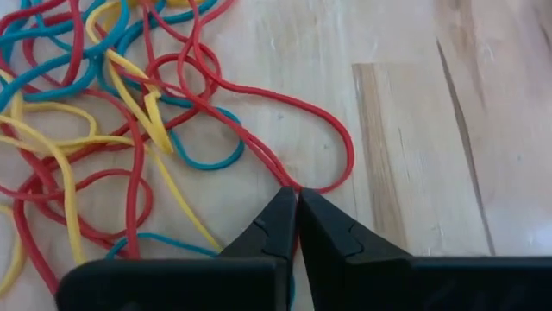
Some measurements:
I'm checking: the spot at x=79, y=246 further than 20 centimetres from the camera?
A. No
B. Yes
A
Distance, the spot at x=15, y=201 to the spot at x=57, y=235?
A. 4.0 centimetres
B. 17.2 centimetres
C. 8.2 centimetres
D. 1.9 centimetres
D
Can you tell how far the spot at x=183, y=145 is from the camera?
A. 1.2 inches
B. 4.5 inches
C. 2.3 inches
B
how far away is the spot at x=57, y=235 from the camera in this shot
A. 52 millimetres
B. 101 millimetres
B
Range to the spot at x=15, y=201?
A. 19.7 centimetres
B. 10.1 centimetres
B
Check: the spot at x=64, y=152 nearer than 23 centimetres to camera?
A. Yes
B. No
A
